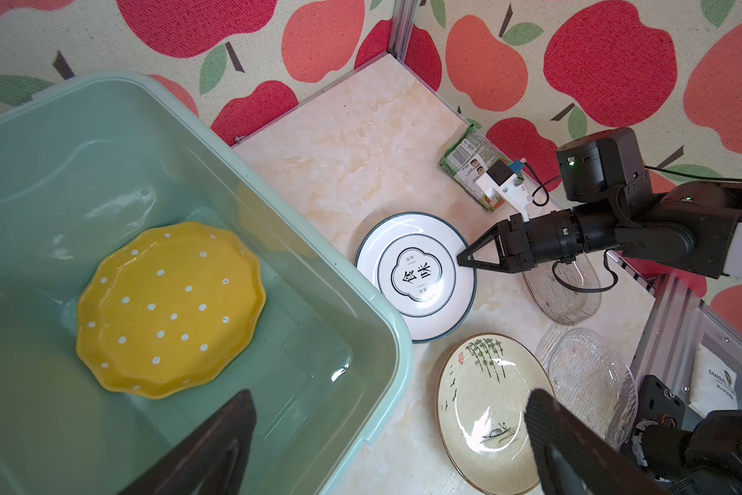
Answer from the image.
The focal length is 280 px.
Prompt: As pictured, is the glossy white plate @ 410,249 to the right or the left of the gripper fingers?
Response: right

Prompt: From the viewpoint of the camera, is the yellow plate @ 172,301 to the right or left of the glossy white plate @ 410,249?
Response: left

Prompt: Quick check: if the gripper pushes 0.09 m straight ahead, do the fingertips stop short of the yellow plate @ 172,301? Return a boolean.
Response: true

